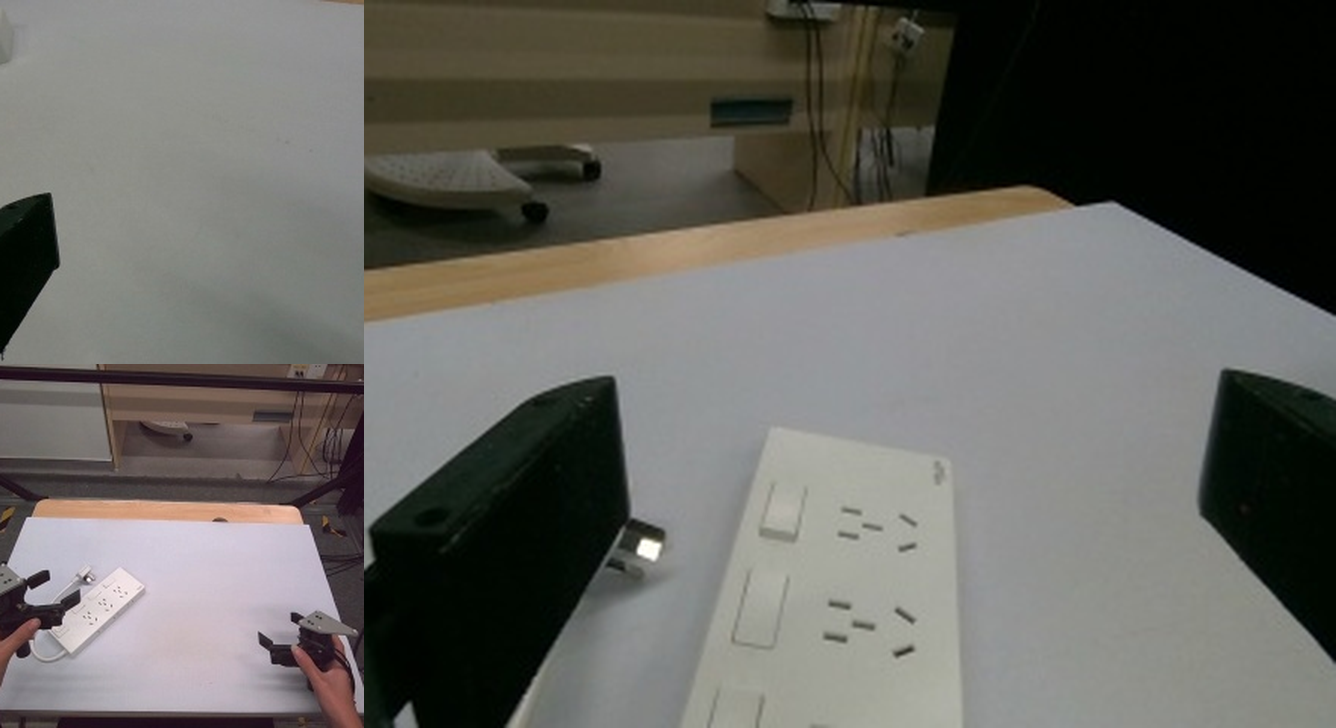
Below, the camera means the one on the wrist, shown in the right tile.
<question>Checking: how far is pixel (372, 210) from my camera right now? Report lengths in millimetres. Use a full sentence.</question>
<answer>The distance from the camera to pixel (372, 210) is 1693 millimetres.</answer>
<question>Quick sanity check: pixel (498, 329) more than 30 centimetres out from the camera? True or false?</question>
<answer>true</answer>
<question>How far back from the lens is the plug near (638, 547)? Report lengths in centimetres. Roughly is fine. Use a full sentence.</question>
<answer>The camera sees the plug near (638, 547) at a depth of 25 centimetres.</answer>
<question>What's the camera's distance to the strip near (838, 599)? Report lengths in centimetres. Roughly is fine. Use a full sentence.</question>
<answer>The depth of the strip near (838, 599) is 23 centimetres.</answer>
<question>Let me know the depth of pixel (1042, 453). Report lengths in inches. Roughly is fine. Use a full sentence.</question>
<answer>The distance from the camera to pixel (1042, 453) is 14 inches.</answer>
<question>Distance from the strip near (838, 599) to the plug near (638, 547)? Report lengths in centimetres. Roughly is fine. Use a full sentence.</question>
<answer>Taking depth into account, the plug near (638, 547) and the strip near (838, 599) are 8 centimetres apart.</answer>
